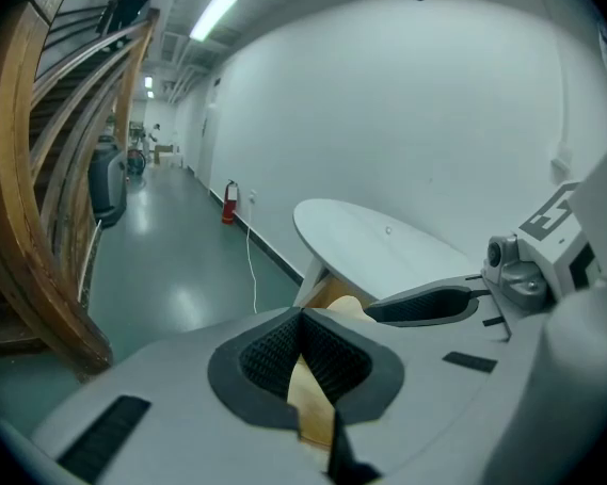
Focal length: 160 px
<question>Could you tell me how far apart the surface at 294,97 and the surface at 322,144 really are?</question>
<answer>About 0.482 m</answer>
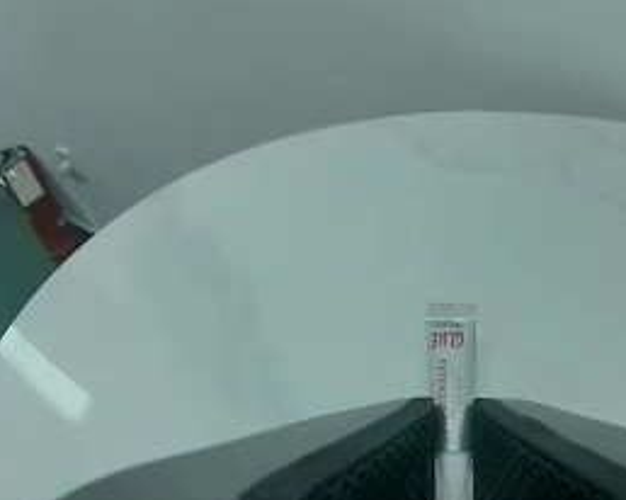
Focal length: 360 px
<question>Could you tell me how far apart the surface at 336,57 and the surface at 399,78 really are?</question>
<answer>About 0.086 m</answer>
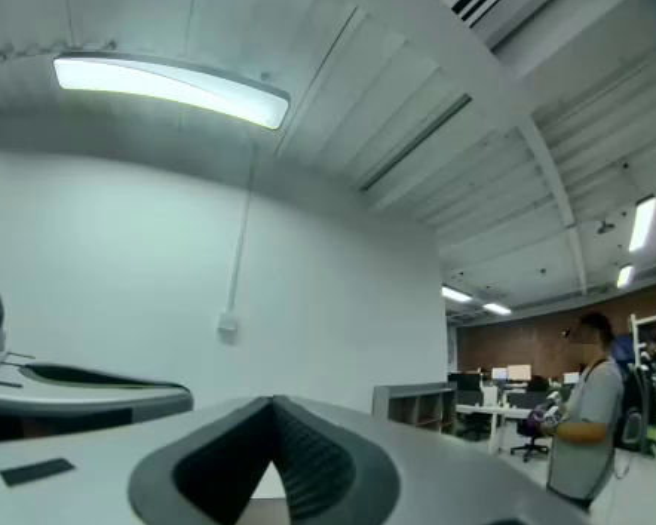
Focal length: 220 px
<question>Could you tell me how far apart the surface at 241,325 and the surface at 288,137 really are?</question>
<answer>About 1.289 m</answer>
